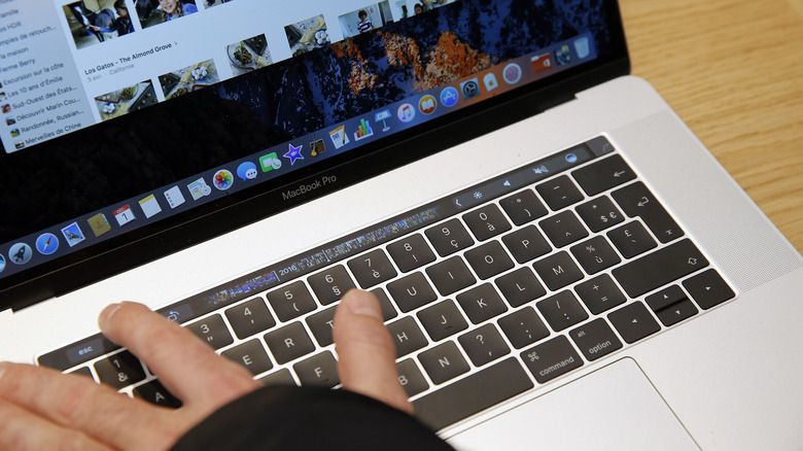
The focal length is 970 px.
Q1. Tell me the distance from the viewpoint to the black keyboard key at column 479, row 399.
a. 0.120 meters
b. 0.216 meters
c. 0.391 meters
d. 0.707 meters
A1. c. 0.391 meters

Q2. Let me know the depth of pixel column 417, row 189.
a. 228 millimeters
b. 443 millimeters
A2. b. 443 millimeters

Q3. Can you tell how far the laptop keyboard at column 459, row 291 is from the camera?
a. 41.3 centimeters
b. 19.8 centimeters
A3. a. 41.3 centimeters

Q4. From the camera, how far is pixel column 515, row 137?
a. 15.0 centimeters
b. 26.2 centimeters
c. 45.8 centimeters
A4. c. 45.8 centimeters

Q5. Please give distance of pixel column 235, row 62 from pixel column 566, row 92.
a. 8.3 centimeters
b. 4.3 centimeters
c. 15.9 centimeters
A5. c. 15.9 centimeters

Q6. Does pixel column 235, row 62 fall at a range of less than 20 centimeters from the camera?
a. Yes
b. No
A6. b. No

